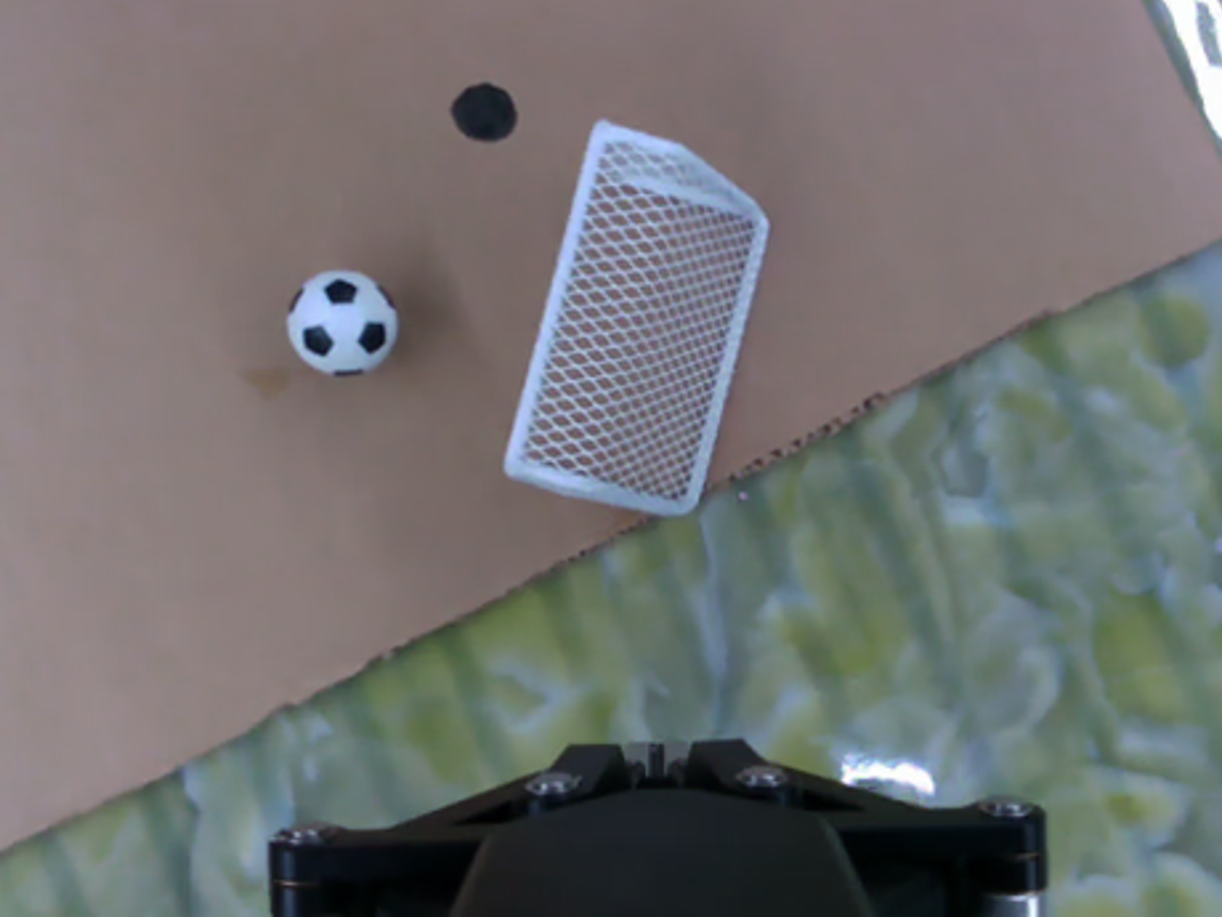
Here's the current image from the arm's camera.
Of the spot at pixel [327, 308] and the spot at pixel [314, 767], the spot at pixel [314, 767] is lower.
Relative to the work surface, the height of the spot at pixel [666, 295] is 1.2 inches.
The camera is 17.1 inches above the work surface.
